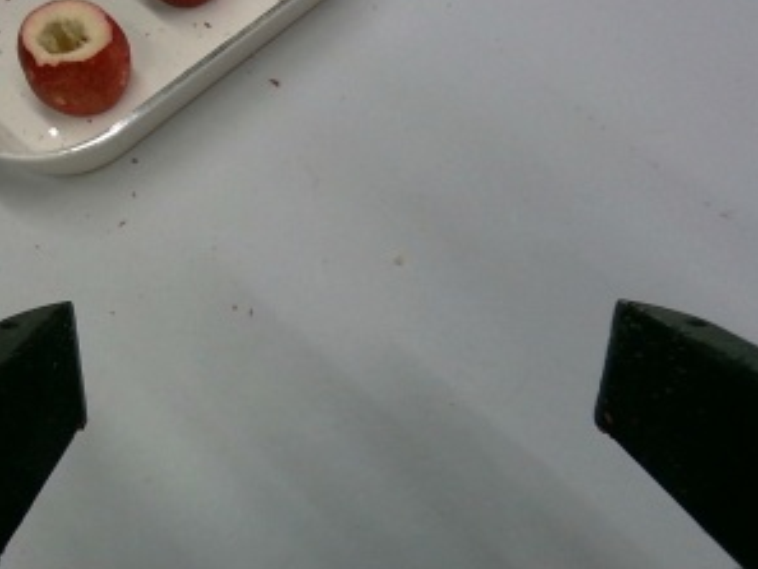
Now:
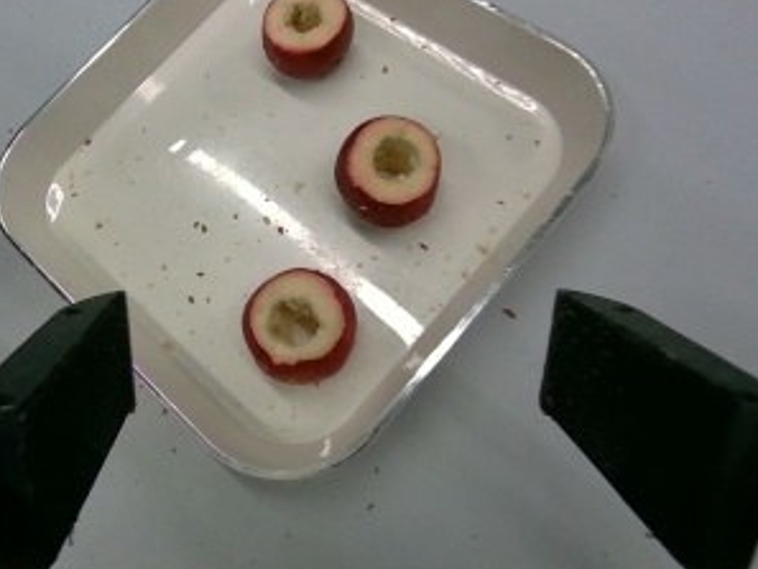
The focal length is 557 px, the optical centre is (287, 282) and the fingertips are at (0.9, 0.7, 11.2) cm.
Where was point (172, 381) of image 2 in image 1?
out of view
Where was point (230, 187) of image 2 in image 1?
out of view
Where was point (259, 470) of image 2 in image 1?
[5, 152]
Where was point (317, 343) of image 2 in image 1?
[81, 51]
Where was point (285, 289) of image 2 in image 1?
[61, 12]
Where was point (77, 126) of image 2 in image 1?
out of view
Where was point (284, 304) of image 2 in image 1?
[59, 28]
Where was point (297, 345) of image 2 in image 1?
[64, 58]
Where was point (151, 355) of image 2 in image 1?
out of view
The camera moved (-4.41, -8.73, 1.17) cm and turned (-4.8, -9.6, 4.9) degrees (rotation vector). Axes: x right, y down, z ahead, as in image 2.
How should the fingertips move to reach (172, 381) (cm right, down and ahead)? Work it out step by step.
In image 1: out of view, so can't triangulate
Depth by eye ≈ 16.0 cm
Right of the camera = (x - centre x) * depth / focal length = (172 - 287) * 16.0 / 557 = -3.3 cm
Down from the camera = (y - centre y) * depth / focal length = (381 - 282) * 16.0 / 557 = 2.8 cm
Offset = (right, down, depth) - fingertips = (-3.3, 2.8, 16.0) - (0.9, 0.7, 11.2) = (-4.2, 2.1, 4.8) cm
Between the fingers? no
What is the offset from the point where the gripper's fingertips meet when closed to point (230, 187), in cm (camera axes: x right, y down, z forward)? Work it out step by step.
In image 1: out of view, so can't triangulate
Depth by eye ≈ 18.2 cm
Right of the camera = (x - centre x) * depth / focal length = (230 - 287) * 18.2 / 557 = -1.9 cm
Down from the camera = (y - centre y) * depth / focal length = (187 - 282) * 18.2 / 557 = -3.1 cm
Offset = (right, down, depth) - fingertips = (-1.9, -3.1, 18.2) - (0.9, 0.7, 11.2) = (-2.8, -3.8, 7.0) cm
Between the fingers? no
